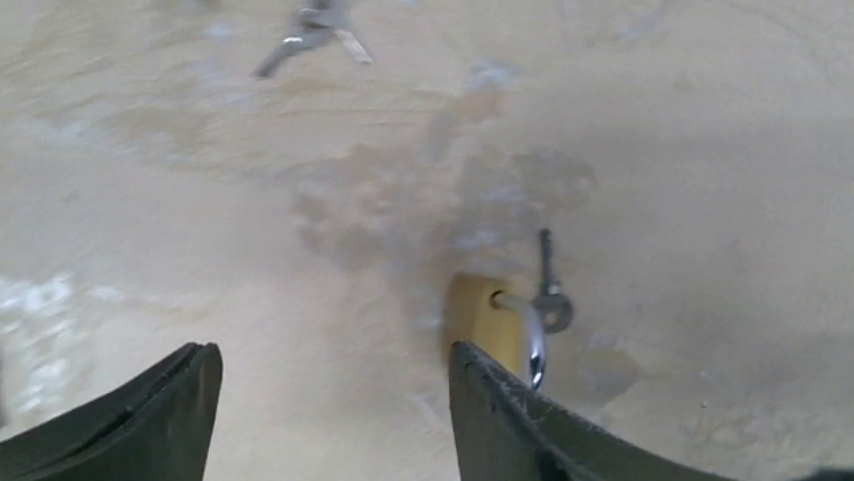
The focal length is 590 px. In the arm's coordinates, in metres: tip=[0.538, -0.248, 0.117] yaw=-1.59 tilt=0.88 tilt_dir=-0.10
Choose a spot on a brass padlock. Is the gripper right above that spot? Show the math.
Brass padlock: pixel (489, 318)
Going straight down, the gripper lands at: (319, 327)
Gap right in the image: about 0.055 m
Gap up in the image: about 0.007 m
Image right, in the arm's axes = (cos(yaw), sin(yaw)) = (cos(-1.59), sin(-1.59)) = (-0.019, -1.000)
Image up, in the arm's axes = (-sin(yaw), cos(yaw)) = (1.000, -0.019)
Move = gap right * image right + gap up * image up = 0.055 * (-0.019, -1.000) + 0.007 * (1.000, -0.019) = (0.006, -0.055) m
New position = tip + move = (0.538, -0.248) + (0.006, -0.055) = (0.544, -0.303) m
Distance to move = sqrt(0.006^2 + (-0.055)^2) = 0.055 m
Lined up (within 0.02 m)? 0.055 >= 0.02, so no
